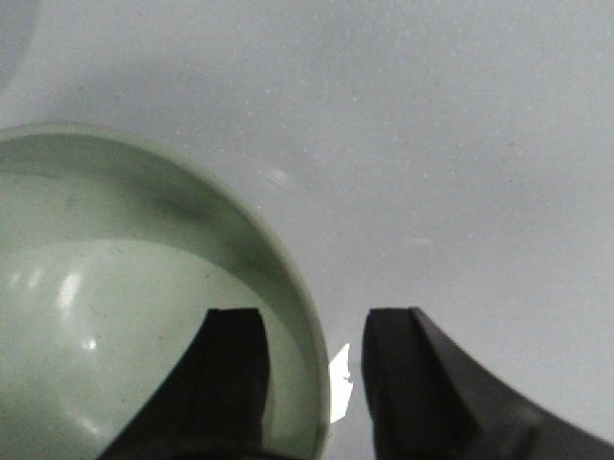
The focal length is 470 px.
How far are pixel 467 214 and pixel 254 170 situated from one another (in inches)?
3.01

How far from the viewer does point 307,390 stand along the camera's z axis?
16.7cm

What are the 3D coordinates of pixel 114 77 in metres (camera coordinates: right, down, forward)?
(-0.069, -0.052, 0.173)

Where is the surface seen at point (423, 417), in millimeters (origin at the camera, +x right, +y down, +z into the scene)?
(20, 34, 81)

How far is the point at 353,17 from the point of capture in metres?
0.161

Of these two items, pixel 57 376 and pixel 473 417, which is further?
pixel 57 376

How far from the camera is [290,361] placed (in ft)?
0.542

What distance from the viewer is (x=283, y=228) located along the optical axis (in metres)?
0.172

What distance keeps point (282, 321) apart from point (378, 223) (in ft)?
0.159

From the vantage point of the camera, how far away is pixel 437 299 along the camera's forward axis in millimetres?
168

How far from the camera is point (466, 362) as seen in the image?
0.296 ft

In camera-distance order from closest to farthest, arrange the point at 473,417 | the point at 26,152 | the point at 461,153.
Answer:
the point at 473,417 < the point at 26,152 < the point at 461,153

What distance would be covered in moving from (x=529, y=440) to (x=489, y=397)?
1.1 centimetres

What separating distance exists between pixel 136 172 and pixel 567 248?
0.146m

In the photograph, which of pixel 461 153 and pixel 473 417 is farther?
pixel 461 153

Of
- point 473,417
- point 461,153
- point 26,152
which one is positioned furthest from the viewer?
point 461,153

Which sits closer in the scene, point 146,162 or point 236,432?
point 236,432

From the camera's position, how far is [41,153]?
0.142 metres

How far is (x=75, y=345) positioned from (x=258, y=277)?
0.070m

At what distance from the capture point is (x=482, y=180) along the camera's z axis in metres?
0.162

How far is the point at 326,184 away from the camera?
0.553 feet

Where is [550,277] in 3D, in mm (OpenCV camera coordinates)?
(84, 20, 163)
